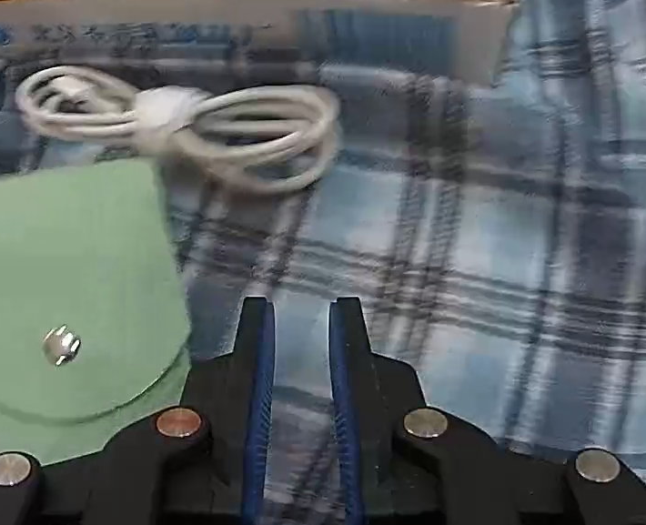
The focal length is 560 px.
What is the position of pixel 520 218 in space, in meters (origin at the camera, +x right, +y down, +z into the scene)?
(0.056, -0.011, 0.151)

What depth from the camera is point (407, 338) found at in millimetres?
147

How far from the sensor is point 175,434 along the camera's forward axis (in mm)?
79

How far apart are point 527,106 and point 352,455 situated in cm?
11.0

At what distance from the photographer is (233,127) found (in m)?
0.165

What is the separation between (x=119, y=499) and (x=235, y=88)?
137 millimetres

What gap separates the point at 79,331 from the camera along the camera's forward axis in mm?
147

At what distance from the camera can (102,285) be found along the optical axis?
6.02 inches

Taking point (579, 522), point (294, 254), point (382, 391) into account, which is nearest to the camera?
point (579, 522)

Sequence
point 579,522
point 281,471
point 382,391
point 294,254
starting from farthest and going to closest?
point 294,254
point 281,471
point 382,391
point 579,522

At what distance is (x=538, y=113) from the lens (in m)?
0.144

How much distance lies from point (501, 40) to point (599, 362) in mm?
94

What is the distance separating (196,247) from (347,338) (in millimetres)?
73

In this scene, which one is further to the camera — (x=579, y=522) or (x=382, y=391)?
(x=382, y=391)

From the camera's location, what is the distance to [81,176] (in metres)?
0.159

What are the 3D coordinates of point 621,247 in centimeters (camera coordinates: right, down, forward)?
(8.1, -0.1, 13.6)

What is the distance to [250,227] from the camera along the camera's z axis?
16.4 centimetres

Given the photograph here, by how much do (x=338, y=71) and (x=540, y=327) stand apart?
9.4 cm

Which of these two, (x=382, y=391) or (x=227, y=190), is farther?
(x=227, y=190)

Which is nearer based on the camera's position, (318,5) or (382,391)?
(382,391)

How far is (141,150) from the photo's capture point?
0.167 m

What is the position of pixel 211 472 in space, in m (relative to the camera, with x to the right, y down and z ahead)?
(-0.016, 0.031, 0.077)

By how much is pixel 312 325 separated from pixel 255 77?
0.079m
